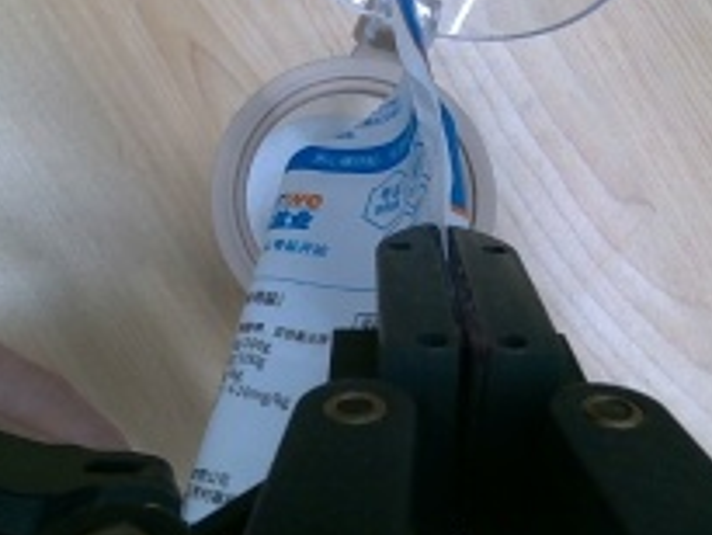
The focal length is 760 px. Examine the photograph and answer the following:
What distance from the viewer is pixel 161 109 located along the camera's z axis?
0.292 metres

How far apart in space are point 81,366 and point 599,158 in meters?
0.222

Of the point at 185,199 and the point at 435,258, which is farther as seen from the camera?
the point at 185,199

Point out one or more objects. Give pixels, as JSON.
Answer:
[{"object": "white ring", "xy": [241, 206]}, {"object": "pouch", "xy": [314, 279]}]

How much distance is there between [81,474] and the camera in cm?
12.7

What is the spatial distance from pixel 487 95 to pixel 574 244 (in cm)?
7.1

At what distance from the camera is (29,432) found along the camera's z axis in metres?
0.165

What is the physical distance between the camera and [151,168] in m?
0.291

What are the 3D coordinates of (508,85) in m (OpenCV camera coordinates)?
(0.063, -0.075, 0.309)

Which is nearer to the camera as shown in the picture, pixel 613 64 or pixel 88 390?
pixel 88 390

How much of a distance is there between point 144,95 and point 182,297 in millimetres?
79

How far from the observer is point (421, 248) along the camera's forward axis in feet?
0.387

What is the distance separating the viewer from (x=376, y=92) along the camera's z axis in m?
0.207

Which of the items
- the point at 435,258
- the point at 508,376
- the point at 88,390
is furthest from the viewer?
the point at 88,390

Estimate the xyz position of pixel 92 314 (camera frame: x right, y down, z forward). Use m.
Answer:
(-0.099, 0.018, 0.286)

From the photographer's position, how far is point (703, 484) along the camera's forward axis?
2.47 inches

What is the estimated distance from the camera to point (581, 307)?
310 millimetres

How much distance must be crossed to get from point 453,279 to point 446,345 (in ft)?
0.075
